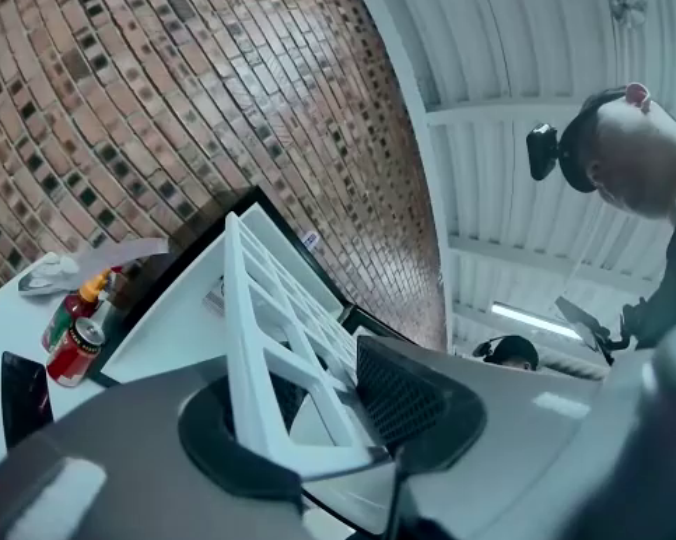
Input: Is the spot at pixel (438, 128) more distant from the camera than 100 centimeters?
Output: yep
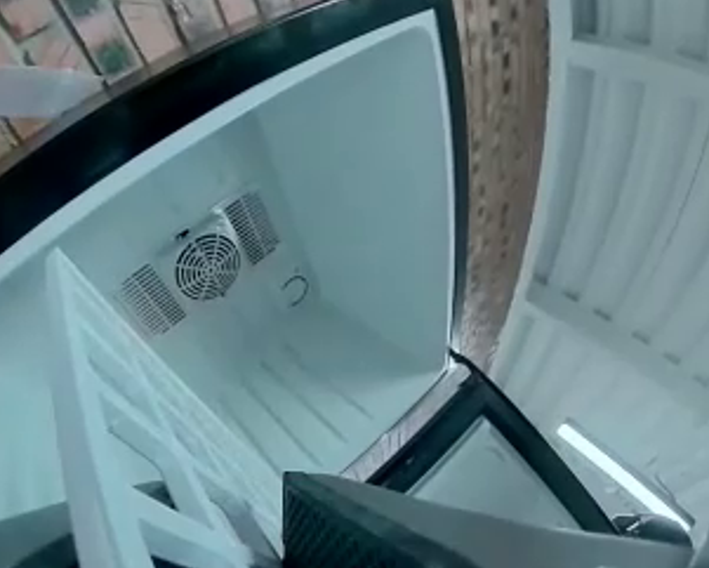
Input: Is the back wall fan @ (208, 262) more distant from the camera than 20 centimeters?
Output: yep
